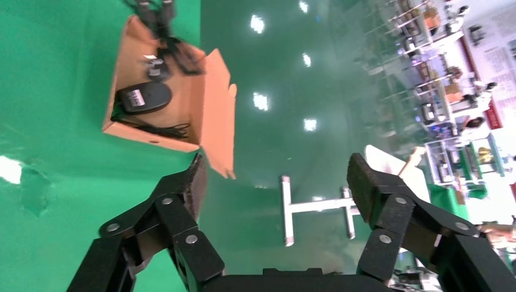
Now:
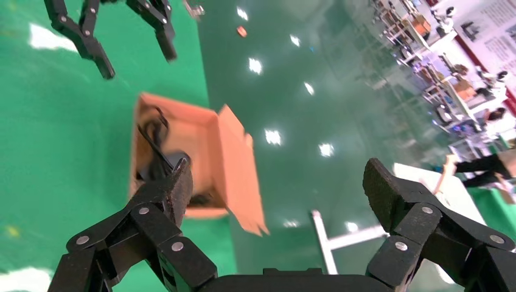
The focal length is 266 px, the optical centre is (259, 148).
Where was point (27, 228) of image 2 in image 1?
out of view
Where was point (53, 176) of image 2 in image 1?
out of view
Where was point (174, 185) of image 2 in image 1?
on the gripper
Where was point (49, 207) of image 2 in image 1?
out of view
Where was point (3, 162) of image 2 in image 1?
out of view
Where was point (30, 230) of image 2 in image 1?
out of view
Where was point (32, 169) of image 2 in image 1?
out of view
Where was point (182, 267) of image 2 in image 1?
on the gripper
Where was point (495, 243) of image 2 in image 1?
on the gripper
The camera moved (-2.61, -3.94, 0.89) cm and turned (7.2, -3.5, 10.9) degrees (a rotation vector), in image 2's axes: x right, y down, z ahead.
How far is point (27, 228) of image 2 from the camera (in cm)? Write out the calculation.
Match in image 1: out of view, so can't triangulate
Depth ≈ 36.1 cm
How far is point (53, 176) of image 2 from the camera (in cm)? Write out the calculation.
Match in image 1: out of view, so can't triangulate
Depth ≈ 40.7 cm
